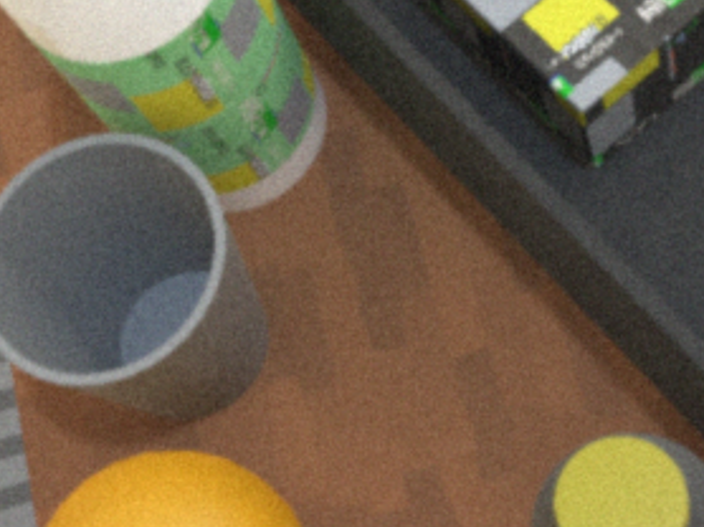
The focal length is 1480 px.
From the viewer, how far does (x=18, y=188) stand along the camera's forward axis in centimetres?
43.9

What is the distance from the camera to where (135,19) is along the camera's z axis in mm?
400

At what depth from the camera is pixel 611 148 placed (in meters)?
0.474

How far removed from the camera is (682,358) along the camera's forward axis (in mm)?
387

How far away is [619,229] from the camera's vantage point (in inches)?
18.55
